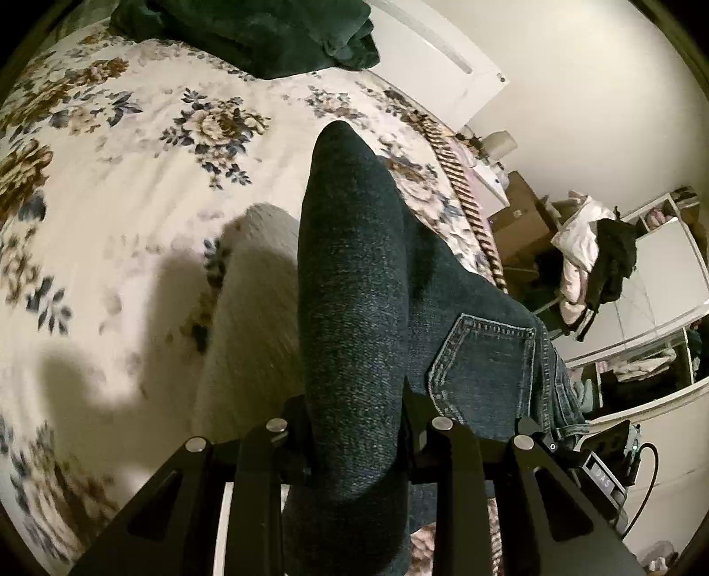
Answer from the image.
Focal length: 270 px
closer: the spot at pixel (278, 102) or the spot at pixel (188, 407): The spot at pixel (188, 407)
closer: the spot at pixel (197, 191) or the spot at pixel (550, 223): The spot at pixel (197, 191)
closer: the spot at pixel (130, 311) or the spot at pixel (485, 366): The spot at pixel (485, 366)
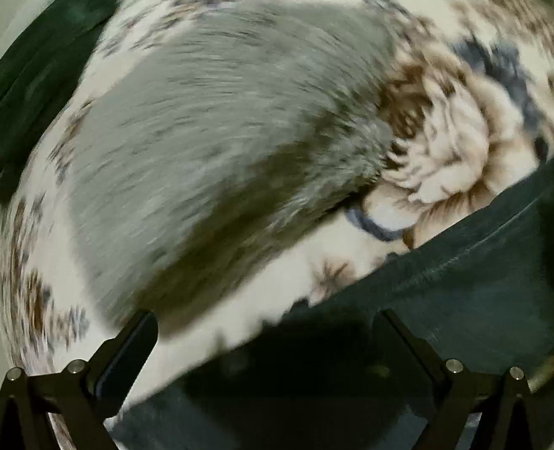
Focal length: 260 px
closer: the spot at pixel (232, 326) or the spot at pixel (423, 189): The spot at pixel (423, 189)
